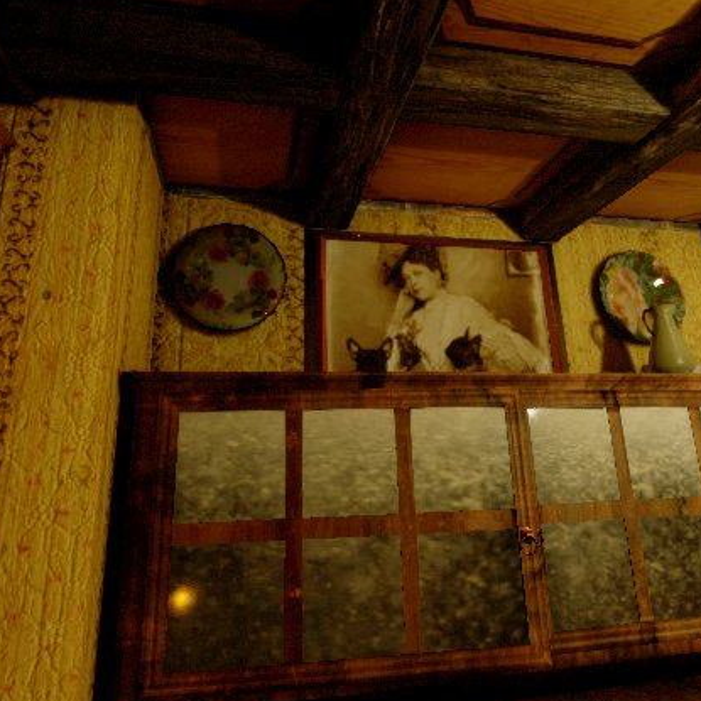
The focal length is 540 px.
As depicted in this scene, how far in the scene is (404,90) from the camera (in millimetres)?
1182

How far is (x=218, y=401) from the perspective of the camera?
4.10 feet

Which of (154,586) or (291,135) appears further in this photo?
(291,135)

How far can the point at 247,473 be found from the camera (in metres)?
1.23

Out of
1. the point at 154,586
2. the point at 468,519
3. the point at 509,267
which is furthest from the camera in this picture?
the point at 509,267

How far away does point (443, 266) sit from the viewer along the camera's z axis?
195 cm

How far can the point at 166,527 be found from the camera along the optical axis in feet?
3.89

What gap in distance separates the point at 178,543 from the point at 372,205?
130cm

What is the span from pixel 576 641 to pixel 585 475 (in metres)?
0.38

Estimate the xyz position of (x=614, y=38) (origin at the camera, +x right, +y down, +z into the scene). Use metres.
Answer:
(0.62, -0.73, 1.19)

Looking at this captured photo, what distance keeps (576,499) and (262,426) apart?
2.65 feet

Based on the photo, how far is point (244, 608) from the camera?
1.18m

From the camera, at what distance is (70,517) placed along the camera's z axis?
41.9 inches

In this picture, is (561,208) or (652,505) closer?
(652,505)

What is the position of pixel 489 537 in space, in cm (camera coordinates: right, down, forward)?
(32, 42, 127)

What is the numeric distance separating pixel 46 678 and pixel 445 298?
4.85 feet

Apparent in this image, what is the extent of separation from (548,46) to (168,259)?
1.27 metres

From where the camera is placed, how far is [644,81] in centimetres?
131

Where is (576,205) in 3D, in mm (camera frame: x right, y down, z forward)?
(761, -491, 1768)

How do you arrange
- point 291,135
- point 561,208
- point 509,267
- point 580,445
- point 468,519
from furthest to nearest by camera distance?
point 509,267
point 561,208
point 291,135
point 580,445
point 468,519

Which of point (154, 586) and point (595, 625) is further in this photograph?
point (595, 625)

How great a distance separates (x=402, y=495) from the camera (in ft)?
4.14

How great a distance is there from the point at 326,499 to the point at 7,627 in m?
0.62
